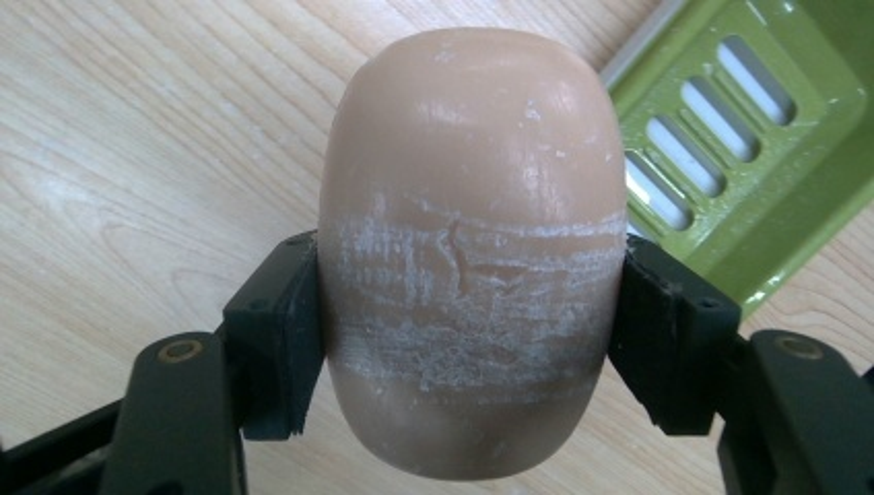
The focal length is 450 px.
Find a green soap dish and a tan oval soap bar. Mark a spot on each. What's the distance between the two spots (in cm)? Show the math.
Green soap dish: at (738, 77), depth ≈ 16.2 cm
Tan oval soap bar: at (471, 215), depth ≈ 6.8 cm
Difference across the image ≈ 12.0 cm
Depth difference = 16.2 - 6.8 = 9.4 cm
Total distance = sqrt(difference across the image^2 + depth difference^2) = sqrt(12.0^2 + 9.4^2) = 15.2 cm
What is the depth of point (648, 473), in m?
0.220
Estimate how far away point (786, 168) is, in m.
0.170
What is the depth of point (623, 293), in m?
0.086
